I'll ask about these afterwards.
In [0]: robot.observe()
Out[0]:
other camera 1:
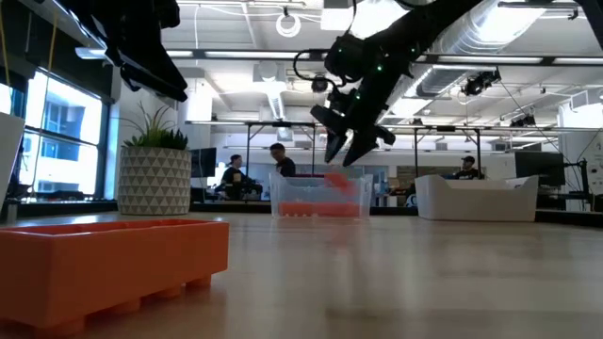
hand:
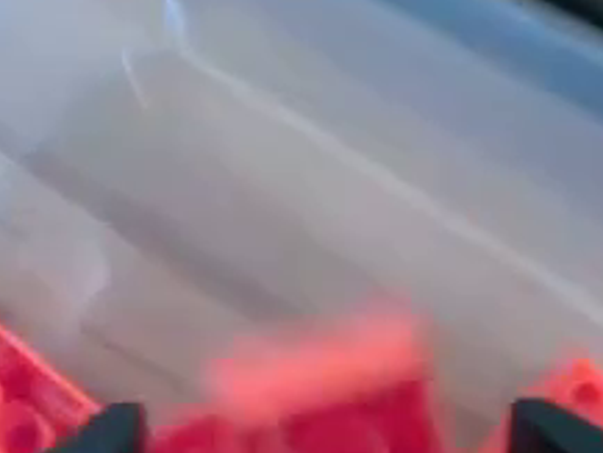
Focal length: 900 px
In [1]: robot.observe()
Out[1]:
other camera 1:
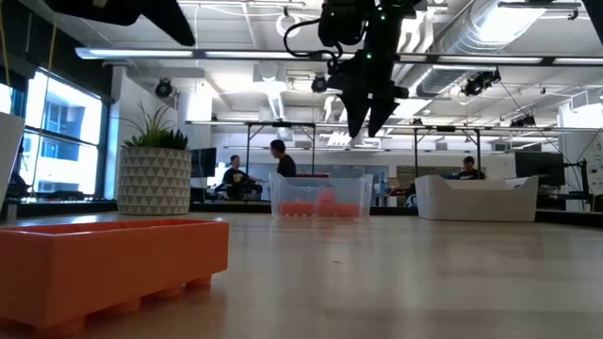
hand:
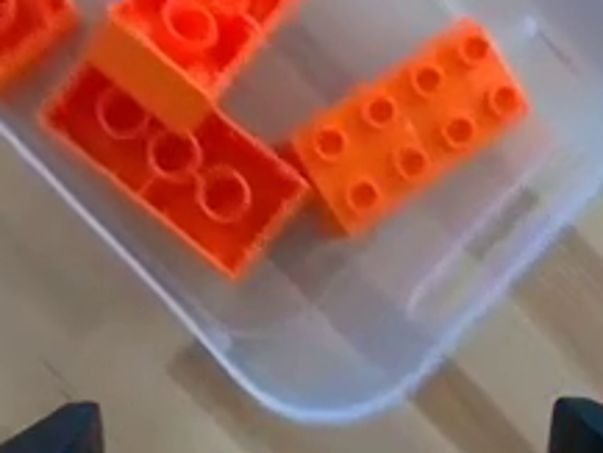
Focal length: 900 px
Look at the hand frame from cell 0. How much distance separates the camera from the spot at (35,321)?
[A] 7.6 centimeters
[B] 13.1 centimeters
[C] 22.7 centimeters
[C] 22.7 centimeters
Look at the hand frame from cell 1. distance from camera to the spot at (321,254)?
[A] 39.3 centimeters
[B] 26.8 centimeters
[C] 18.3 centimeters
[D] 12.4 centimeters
[B] 26.8 centimeters
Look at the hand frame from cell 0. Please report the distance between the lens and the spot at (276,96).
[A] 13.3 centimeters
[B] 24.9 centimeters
[B] 24.9 centimeters
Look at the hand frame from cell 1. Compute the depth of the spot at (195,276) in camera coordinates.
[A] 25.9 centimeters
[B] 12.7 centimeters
[A] 25.9 centimeters
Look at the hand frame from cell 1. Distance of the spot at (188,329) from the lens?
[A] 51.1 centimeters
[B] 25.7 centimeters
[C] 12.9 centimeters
[B] 25.7 centimeters
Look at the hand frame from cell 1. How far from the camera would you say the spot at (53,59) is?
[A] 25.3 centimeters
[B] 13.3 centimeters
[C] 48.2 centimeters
[A] 25.3 centimeters
